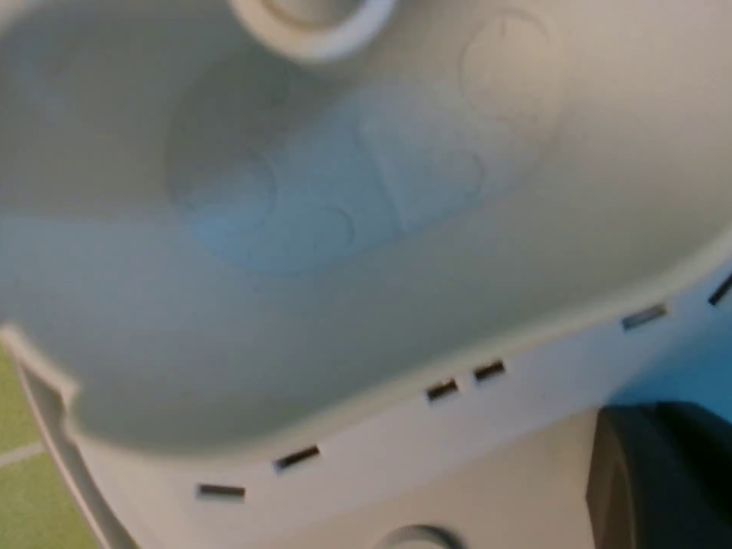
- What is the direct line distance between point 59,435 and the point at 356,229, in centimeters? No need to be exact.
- Roughly 8 cm.
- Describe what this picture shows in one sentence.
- A close, blurry view of a pale plastic item with a rounded recess and a slotted rim, with a dark object at the lower right and a green surface at the left edge.
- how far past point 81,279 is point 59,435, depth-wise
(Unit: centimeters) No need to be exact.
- I'd say 7 cm.
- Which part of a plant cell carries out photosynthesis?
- The chloroplast
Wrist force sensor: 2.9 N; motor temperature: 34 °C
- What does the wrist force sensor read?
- 2.9 N
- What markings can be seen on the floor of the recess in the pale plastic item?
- It has faint circular outlines and a thin line across it.
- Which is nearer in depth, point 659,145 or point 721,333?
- It's point 659,145.
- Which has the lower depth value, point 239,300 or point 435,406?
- Pretty sure it's point 239,300.
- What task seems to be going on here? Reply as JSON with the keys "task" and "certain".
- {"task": "unclear; the camera is held close over a pale plastic item", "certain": false}
